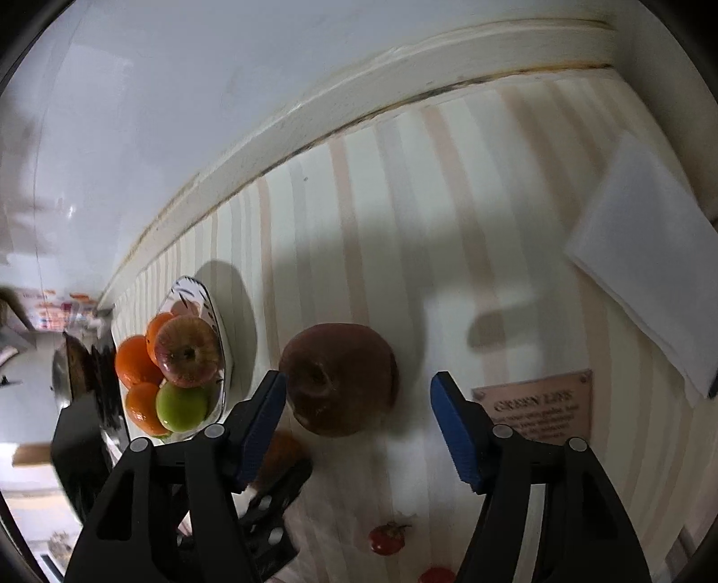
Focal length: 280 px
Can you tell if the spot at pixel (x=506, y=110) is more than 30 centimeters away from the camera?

nope

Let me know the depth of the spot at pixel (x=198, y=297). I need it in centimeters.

24.8 centimeters

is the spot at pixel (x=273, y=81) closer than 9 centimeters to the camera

nope

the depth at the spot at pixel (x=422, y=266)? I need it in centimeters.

15.9 centimeters

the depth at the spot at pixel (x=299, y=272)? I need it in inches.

8.0 inches

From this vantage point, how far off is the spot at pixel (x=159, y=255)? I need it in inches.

13.6 inches

